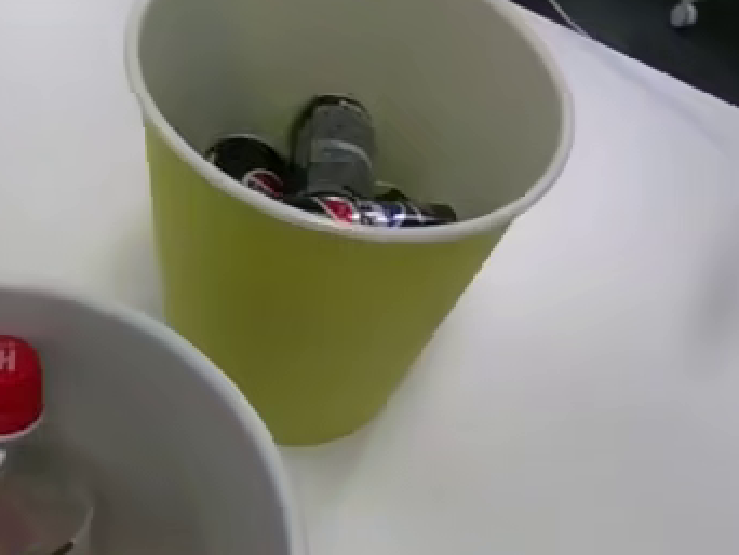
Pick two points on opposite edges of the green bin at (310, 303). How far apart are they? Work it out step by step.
True size ≈ 18.8 cm
Opposite edges: (132, 29), (468, 284)
Apparent size = √((468 - 132)² + (284 - 29)²) = 422 px
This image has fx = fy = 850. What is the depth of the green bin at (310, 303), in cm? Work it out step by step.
Depth = focal length × true size / apparent size = 850 × 18.8 / 422 = 37.9 cm
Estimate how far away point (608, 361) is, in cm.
61.7
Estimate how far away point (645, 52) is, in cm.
232.0
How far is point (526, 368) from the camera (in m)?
0.600
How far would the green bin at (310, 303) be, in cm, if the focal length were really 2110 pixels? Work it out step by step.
Depth = focal length × true size / apparent size = 2110 × 18.8 / 422 = 94.0 cm
